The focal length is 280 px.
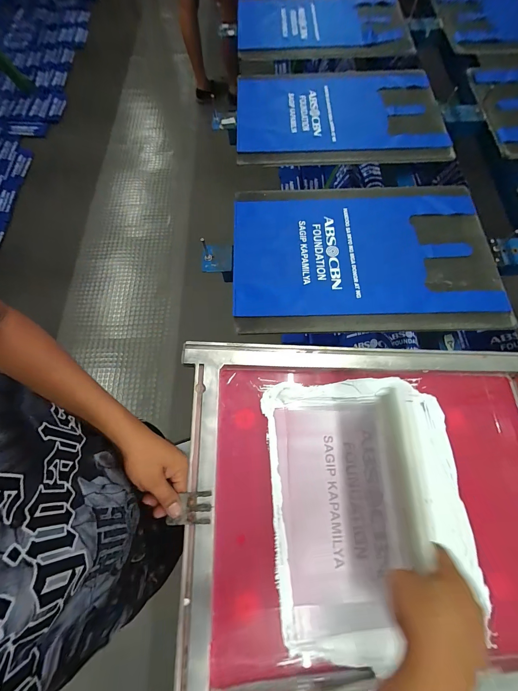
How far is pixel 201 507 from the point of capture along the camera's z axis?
14.85 inches

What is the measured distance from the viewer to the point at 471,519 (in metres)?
0.437

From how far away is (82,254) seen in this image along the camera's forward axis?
171.6cm

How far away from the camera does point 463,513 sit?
43.6 cm

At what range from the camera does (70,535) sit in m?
0.246

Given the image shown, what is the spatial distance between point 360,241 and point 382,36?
936 millimetres

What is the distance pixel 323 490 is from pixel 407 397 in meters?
0.223

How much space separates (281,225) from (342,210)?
15.7cm

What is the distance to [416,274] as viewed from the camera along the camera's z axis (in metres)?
0.631

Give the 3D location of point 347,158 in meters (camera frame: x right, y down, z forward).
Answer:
(0.248, -0.524, 0.774)

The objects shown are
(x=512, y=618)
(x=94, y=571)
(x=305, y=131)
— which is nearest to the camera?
(x=94, y=571)

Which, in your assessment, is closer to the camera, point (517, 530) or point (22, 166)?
point (517, 530)

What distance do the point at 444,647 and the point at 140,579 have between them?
467 millimetres

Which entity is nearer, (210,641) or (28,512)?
(28,512)

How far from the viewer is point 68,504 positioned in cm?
25.8

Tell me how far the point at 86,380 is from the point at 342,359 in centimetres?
39.4

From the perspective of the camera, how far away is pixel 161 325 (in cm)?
151.8

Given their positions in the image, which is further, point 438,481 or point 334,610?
point 438,481

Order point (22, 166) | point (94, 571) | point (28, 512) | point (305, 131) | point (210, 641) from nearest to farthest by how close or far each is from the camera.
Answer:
1. point (28, 512)
2. point (94, 571)
3. point (210, 641)
4. point (305, 131)
5. point (22, 166)

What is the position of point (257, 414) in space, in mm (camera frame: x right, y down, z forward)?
(-2, 113, 452)

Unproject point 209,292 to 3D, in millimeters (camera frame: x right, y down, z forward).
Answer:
(-297, -314, 1649)

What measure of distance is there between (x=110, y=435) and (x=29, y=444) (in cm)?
13.6

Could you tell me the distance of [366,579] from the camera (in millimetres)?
394
